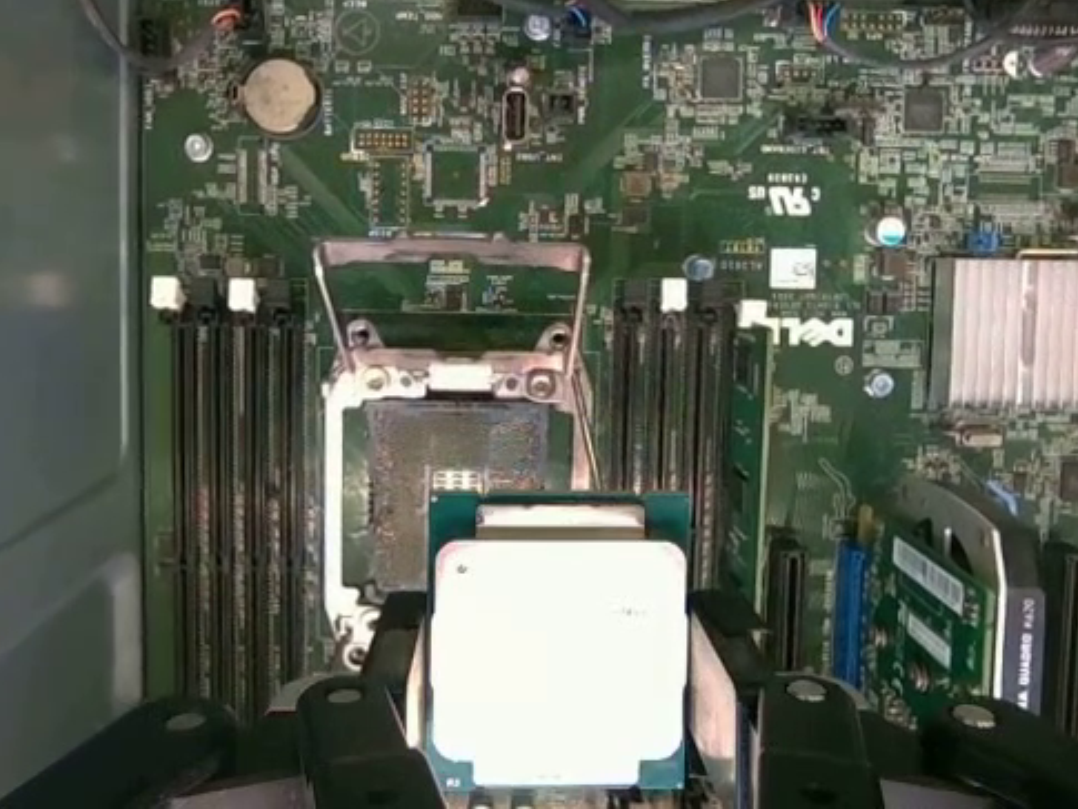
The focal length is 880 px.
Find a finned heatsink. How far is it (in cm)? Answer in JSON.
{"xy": [1023, 325], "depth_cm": 24.6}
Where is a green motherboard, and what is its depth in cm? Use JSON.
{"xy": [765, 196], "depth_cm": 25.3}
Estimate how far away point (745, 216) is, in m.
0.254
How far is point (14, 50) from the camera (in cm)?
19.0
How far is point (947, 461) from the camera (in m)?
0.259
